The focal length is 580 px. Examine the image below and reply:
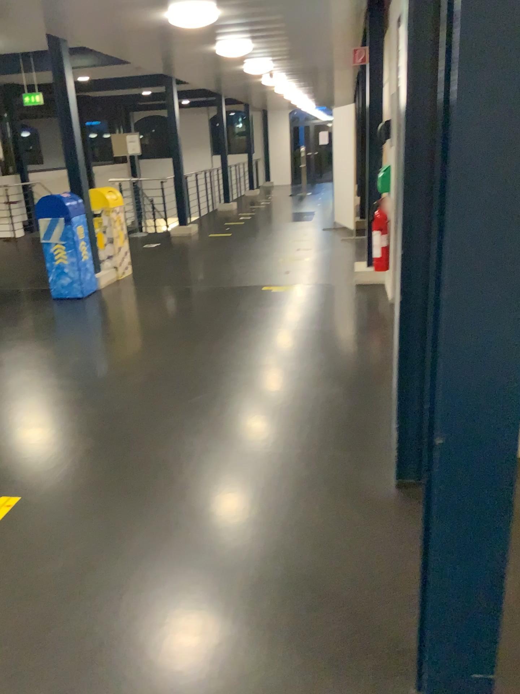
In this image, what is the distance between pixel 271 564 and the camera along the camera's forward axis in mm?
2072

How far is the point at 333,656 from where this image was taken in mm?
1692

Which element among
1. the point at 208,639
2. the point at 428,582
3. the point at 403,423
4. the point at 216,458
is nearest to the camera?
the point at 428,582

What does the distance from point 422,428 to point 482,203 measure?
147 centimetres

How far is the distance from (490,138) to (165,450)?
228cm

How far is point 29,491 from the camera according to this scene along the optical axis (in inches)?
102

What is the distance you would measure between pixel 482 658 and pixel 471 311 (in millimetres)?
864

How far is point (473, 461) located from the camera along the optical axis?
1188mm

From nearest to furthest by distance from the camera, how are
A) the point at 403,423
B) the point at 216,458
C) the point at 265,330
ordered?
1. the point at 403,423
2. the point at 216,458
3. the point at 265,330

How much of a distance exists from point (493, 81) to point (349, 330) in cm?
359

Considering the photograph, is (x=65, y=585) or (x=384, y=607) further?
(x=65, y=585)

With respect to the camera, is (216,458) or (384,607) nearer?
(384,607)

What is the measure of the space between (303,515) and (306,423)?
81 cm

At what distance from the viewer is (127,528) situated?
2311 millimetres

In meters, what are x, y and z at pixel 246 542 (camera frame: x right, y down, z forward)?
(-0.05, 0.77, 2.19)

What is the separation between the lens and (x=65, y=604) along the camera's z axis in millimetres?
1937

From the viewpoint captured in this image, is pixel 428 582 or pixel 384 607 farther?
pixel 384 607

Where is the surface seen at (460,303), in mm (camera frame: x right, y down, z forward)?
(385, -68, 1100)

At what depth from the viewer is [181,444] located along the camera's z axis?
2949 mm

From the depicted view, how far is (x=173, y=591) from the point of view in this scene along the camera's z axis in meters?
1.97

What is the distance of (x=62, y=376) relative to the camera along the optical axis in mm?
3904

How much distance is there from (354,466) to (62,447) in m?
1.48

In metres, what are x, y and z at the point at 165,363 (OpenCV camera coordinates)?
(-0.66, 0.17, 4.05)
